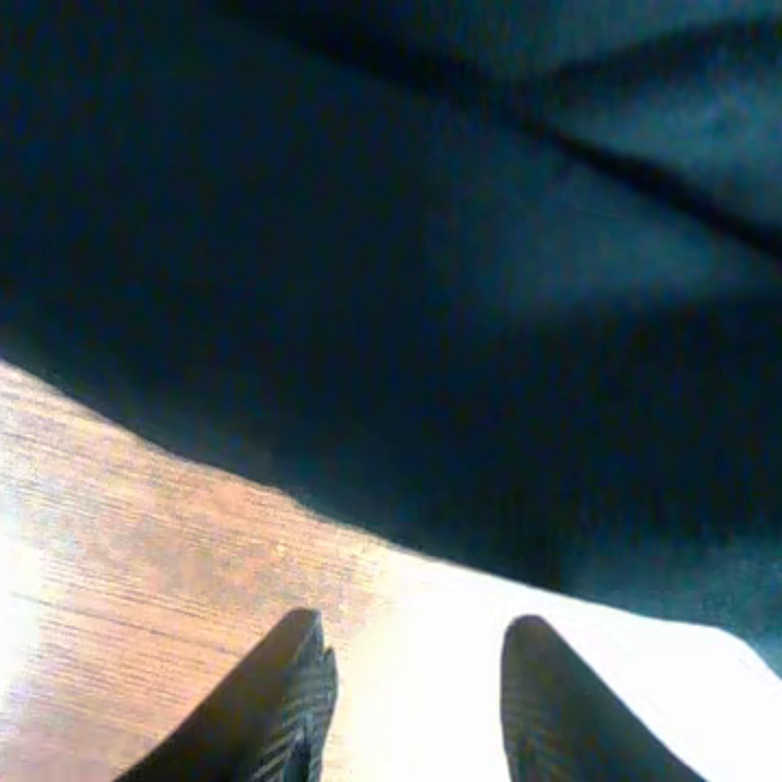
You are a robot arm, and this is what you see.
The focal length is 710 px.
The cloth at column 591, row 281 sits 6cm from the gripper's fingertips.
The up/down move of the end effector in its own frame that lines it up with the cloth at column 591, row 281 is 4cm up.
